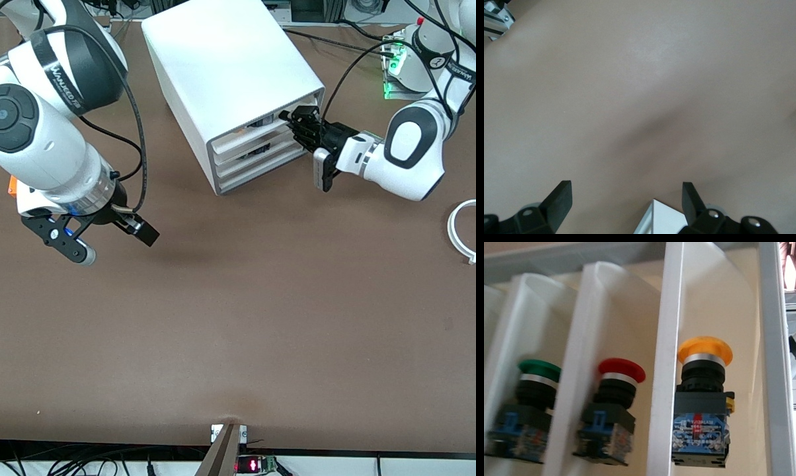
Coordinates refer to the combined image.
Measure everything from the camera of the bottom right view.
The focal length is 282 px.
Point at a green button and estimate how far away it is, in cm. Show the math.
Pixel: (526, 412)
Opposite edges: (513, 458), (532, 359)
Size in pixels = sqrt((532 - 513)^2 + (458 - 359)^2) = 101 px
Physical size ≈ 7.4 cm
Depth = focal length * physical size / size in pixels = 282 * 7.4 / 101 = 20.7 cm
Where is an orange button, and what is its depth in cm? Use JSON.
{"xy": [702, 406], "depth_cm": 16.5}
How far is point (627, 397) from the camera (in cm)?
20.8
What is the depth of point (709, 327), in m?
0.242
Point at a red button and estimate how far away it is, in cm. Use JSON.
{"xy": [610, 412], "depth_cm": 19.3}
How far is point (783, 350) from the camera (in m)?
0.152
